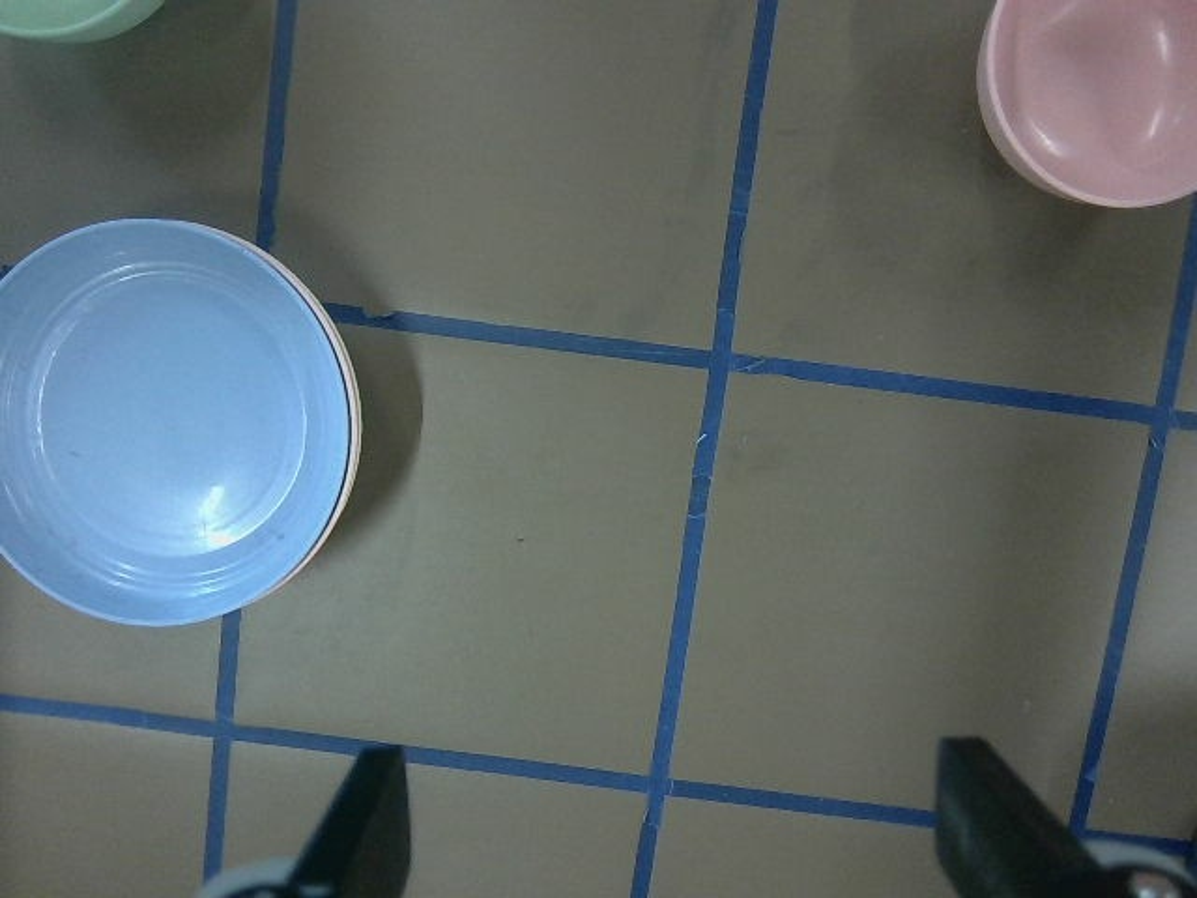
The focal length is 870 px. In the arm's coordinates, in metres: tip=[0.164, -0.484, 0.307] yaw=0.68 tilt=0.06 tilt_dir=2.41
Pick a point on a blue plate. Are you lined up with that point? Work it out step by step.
Blue plate: pixel (176, 448)
Going straight down, the gripper lands at: (632, 527)
Gap right in the picture ≈ -0.243 m
Gap up in the picture ≈ 0.048 m
Picture right, in the arm's axes = (cos(yaw), sin(yaw)) = (cos(0.68), sin(0.68)) = (0.778, 0.629)
Picture up, in the arm's axes = (-sin(yaw), cos(yaw)) = (-0.629, 0.778)
Move = gap right × picture right + gap up × picture up = -0.243 × (0.778, 0.629) + 0.048 × (-0.629, 0.778) = (-0.219, -0.116) m
Target = tip + move = (0.164, -0.484) + (-0.219, -0.116) = (-0.055, -0.600) m
Distance to move = √((-0.219)² + (-0.116)²) = 0.248 m
Lined up (within 0.02 m)? 0.248 ≥ 0.02, so no
